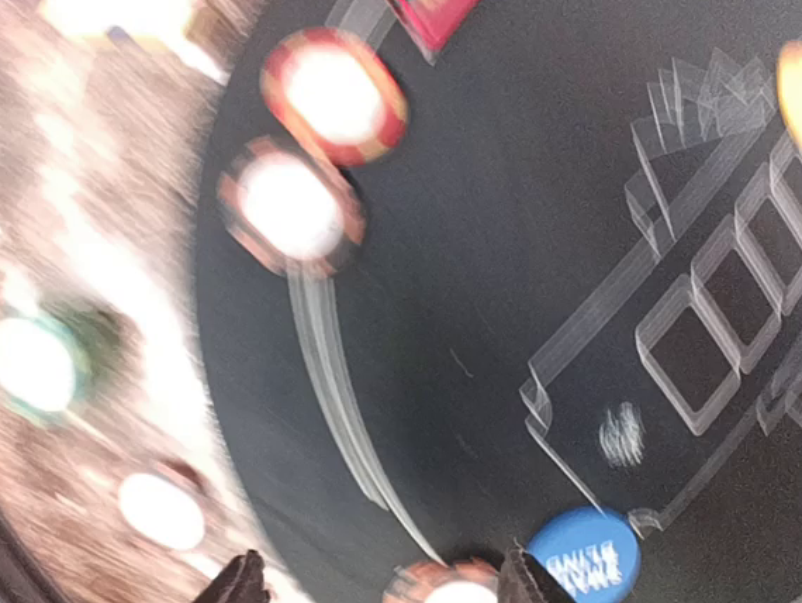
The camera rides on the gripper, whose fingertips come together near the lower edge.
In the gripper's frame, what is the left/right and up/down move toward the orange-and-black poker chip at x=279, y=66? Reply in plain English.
3.7 cm to the left and 10.7 cm up to line up with the orange-and-black poker chip at x=279, y=66.
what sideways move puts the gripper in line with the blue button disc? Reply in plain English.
Roughly 7.7 cm to the right for the blue button disc.
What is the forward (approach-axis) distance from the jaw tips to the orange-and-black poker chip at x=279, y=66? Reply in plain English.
Close to 11.2 cm.
